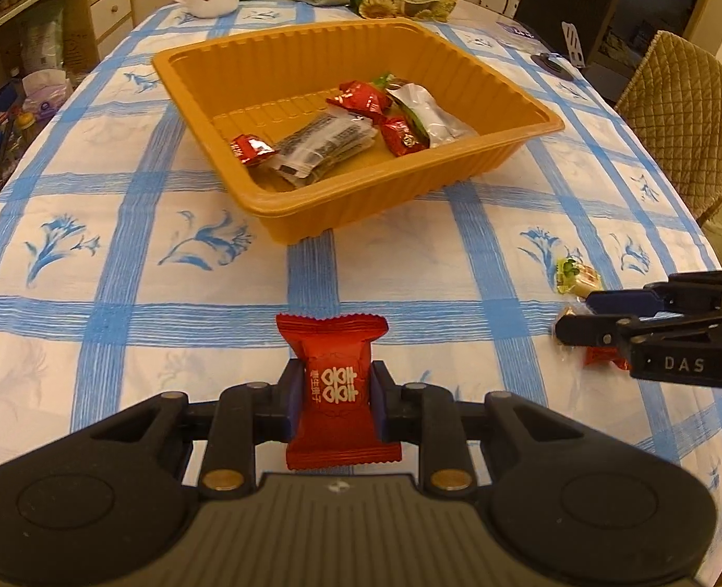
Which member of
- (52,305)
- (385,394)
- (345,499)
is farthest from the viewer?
(52,305)

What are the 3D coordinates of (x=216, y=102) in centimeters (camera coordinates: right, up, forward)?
(-12.0, 16.0, 28.3)

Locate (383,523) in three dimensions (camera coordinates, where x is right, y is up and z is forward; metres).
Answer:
(0.004, -0.035, 0.052)

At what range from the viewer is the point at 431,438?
0.08 metres

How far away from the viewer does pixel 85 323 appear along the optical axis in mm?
179

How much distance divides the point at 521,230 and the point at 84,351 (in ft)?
1.00

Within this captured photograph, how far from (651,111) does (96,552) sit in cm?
115.1

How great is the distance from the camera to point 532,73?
0.49 m

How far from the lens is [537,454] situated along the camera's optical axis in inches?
2.58

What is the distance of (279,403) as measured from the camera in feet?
0.32

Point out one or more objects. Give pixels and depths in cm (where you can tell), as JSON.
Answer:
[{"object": "orange tray", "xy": [348, 203]}, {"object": "red candy packet", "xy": [329, 339], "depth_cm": 14.9}]

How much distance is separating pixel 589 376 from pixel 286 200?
21.4 cm

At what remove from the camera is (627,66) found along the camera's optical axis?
91.27 inches

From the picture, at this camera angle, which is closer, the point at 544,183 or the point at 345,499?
the point at 345,499

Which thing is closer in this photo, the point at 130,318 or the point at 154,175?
the point at 130,318

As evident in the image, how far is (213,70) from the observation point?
26.3 cm

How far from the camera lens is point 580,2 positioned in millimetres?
737

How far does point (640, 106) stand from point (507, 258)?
0.92 m
